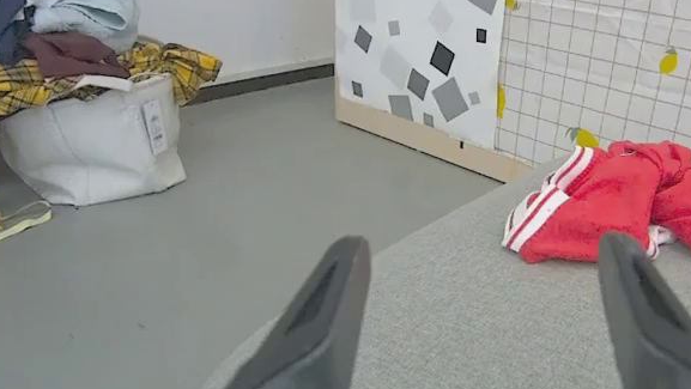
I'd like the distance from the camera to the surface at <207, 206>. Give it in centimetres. 134.3 cm.
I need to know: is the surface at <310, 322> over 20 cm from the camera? Nope.
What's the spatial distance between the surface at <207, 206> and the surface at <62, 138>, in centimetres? 29.7 cm.
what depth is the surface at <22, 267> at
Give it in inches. 46.0 in.
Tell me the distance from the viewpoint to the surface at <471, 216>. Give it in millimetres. 494 mm.
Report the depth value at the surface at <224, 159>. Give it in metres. 1.572 m.
